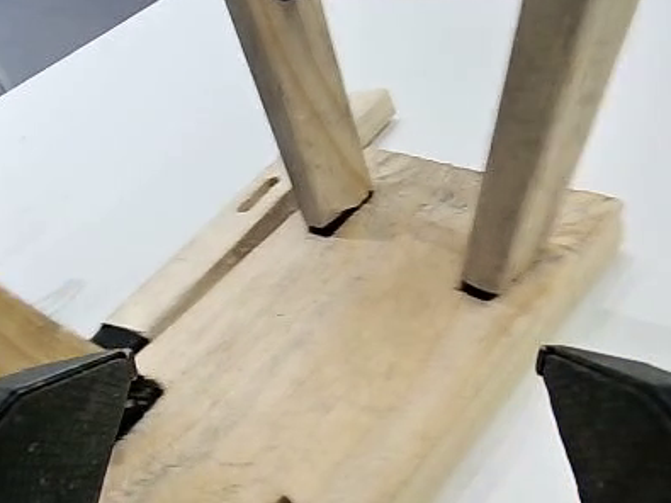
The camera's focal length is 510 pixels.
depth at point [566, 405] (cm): 9
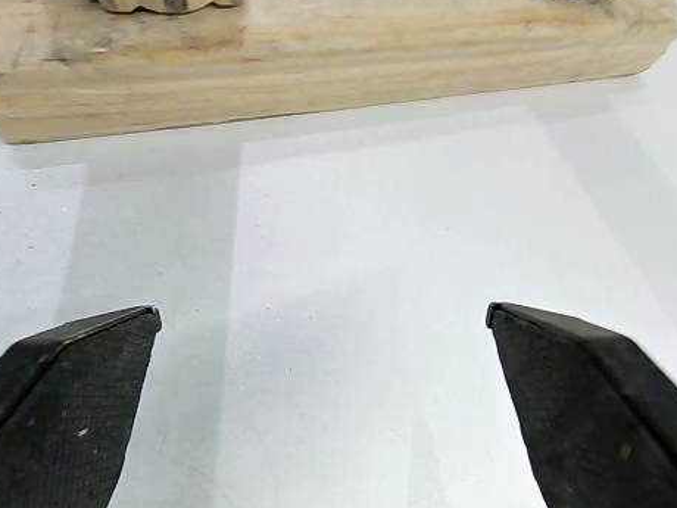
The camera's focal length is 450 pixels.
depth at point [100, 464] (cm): 7
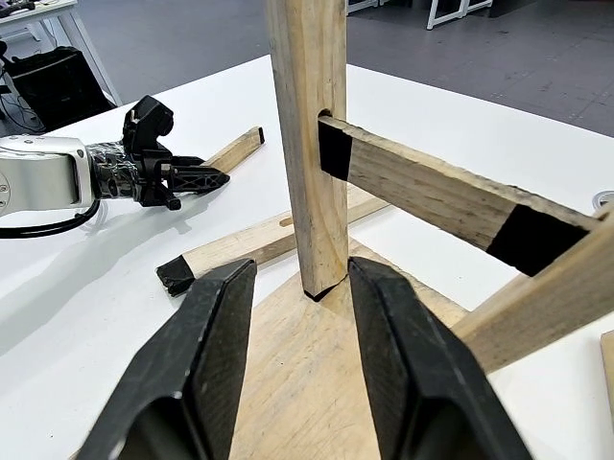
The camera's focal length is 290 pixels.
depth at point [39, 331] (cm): 25
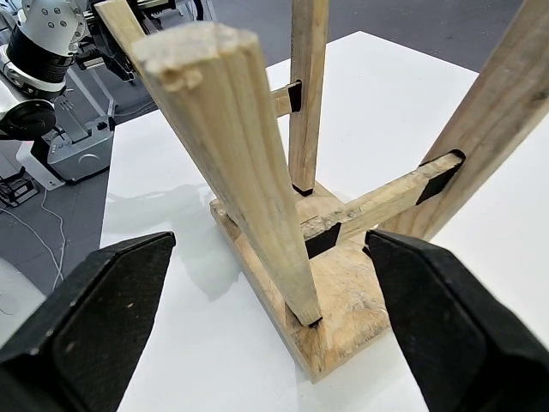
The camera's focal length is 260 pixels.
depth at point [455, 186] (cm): 15
